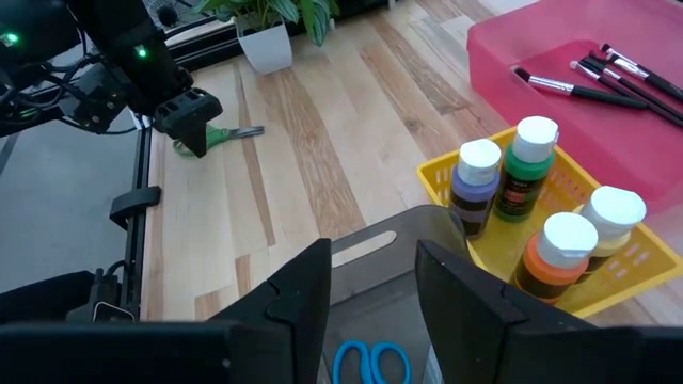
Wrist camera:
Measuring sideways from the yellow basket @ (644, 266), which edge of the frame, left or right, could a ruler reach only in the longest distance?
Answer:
Left
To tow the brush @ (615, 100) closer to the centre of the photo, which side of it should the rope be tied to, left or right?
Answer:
Left
